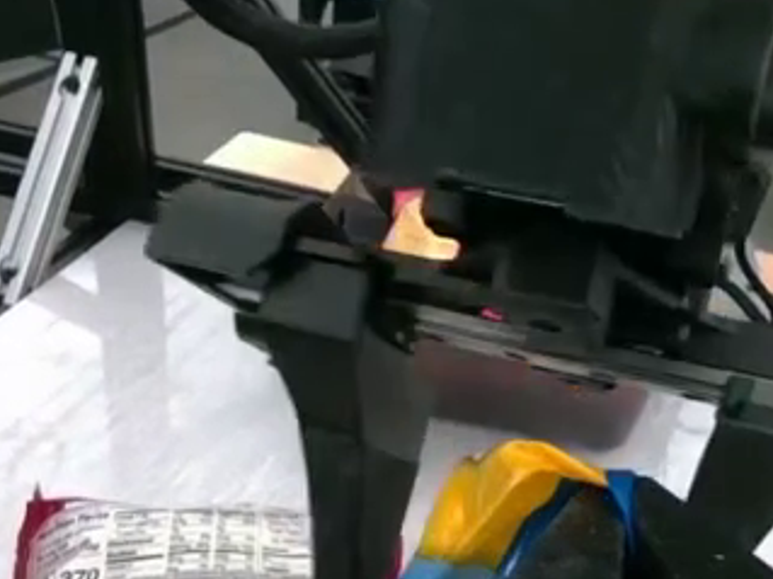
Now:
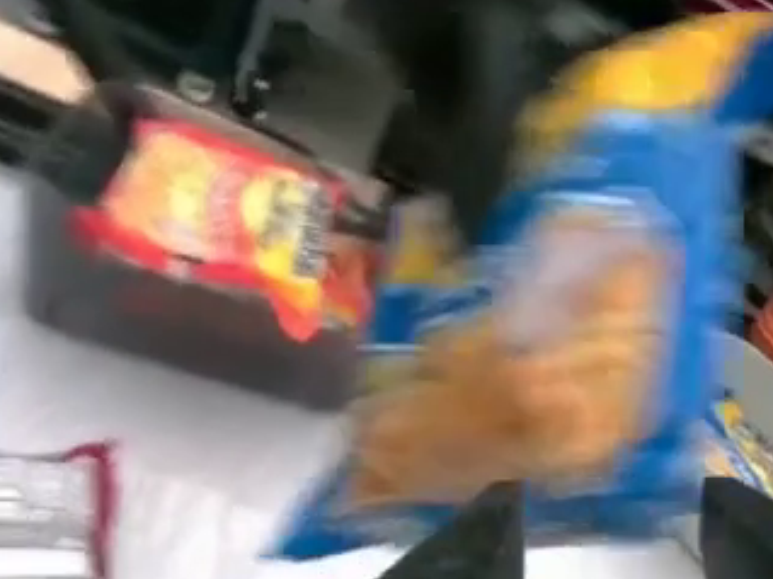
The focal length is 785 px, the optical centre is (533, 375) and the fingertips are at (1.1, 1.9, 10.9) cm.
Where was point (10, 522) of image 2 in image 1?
[306, 577]
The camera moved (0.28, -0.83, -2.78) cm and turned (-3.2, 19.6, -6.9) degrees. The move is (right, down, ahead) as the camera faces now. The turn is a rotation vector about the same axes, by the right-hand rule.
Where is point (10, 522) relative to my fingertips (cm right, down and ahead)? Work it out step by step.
In image 1: (306, 577)
Lens distortion: too large to triangulate
Estimated depth: about 27.0 cm
Right of the camera: about -18.2 cm
Down from the camera: about 5.1 cm
Offset = (right, down, depth) - fingertips = (-18.2, 5.1, 27.0) - (1.1, 1.9, 10.9) = (-19.3, 3.2, 16.1) cm
Between the fingers? no
